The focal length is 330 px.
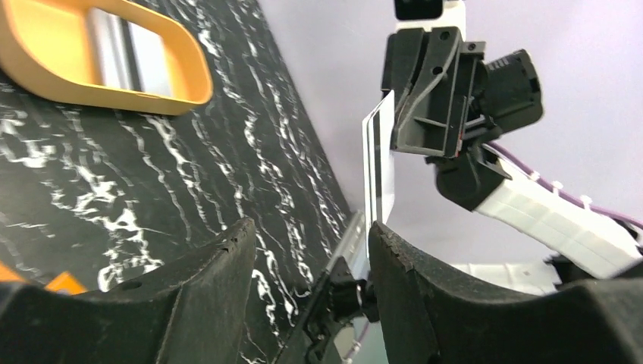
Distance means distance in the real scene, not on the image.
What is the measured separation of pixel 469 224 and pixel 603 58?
14.96 inches

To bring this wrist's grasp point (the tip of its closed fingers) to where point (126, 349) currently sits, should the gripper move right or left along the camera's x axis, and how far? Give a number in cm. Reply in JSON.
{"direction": "left", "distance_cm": 2.9}

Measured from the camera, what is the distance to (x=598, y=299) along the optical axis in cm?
3.2

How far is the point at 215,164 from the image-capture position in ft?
1.38

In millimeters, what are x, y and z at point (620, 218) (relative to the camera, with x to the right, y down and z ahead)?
(359, 39, 381)

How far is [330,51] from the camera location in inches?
27.21

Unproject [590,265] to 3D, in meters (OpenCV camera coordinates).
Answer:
(0.318, 0.093, 0.375)

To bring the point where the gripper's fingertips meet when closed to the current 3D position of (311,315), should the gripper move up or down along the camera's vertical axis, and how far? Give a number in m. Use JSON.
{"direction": "down", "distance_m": 0.180}

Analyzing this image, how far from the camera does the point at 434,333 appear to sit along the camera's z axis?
66 millimetres

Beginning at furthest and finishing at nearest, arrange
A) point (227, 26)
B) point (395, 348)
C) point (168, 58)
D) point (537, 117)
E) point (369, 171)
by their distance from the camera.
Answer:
point (227, 26)
point (168, 58)
point (537, 117)
point (369, 171)
point (395, 348)

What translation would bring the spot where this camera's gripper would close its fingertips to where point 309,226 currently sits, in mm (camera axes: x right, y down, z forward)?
(-8, 56, 439)

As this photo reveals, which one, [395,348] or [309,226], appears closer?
[395,348]

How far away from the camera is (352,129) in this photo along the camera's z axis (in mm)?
734

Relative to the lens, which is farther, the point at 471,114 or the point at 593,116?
the point at 593,116

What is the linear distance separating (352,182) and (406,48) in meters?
0.53

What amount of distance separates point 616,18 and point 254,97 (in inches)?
23.60

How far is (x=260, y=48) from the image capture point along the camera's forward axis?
2.030ft

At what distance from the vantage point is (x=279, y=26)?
2.323ft

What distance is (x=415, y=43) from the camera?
258 millimetres

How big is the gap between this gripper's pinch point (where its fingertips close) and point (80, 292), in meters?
0.20

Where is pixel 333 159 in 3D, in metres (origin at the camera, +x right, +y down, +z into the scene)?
(0.041, -0.060, 0.770)

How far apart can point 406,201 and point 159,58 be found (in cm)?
58.1

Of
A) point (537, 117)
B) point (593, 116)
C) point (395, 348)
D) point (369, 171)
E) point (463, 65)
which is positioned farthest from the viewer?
point (593, 116)

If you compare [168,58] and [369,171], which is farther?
[168,58]

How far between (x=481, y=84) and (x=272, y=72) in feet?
1.38

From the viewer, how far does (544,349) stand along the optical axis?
4.0 cm

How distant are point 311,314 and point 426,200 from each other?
15.27 inches
